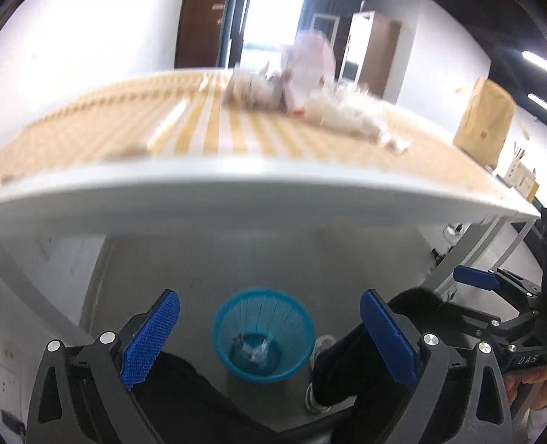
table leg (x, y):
<458, 260>
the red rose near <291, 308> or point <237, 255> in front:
not in view
